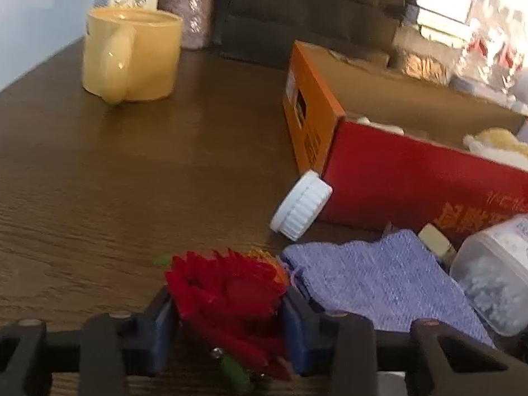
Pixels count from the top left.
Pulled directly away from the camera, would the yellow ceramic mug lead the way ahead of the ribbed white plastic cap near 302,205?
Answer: yes
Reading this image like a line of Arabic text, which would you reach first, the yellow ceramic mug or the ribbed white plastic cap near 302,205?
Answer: the ribbed white plastic cap
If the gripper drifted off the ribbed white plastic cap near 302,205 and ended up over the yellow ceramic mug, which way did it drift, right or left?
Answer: left
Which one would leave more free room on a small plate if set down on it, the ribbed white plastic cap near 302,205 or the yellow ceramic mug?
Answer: the ribbed white plastic cap
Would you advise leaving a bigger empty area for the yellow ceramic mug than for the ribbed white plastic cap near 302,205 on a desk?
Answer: yes
